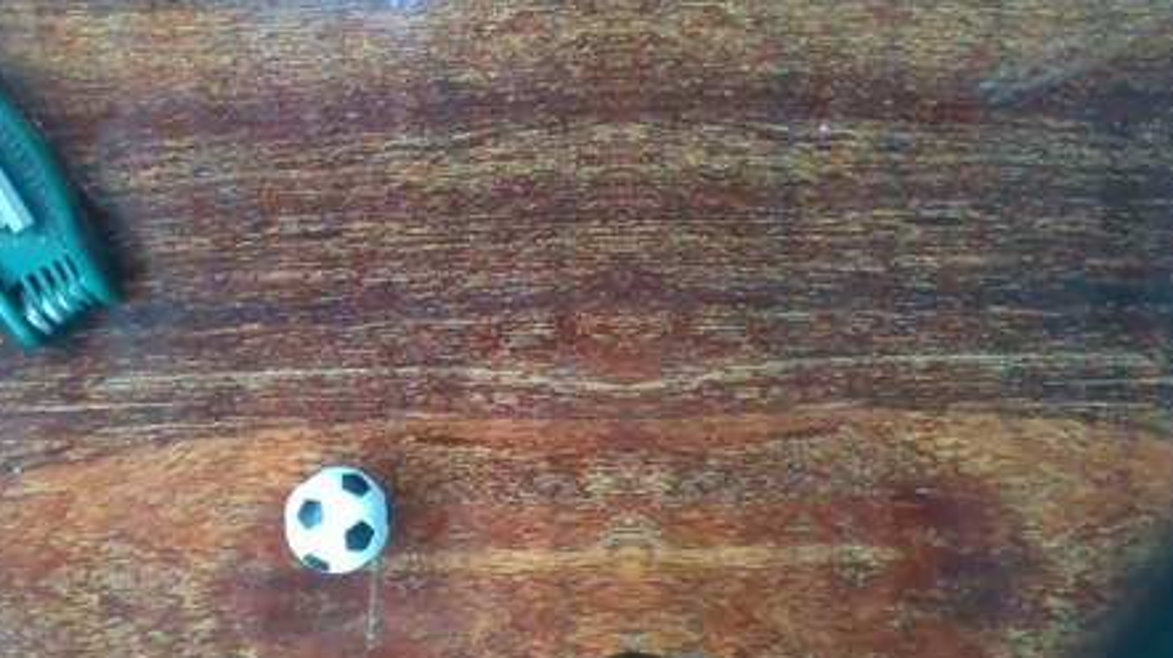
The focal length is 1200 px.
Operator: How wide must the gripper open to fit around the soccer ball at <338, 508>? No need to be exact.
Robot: Best guess: 3 cm.
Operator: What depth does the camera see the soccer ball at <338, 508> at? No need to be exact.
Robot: The soccer ball at <338, 508> sits about 39 cm away.
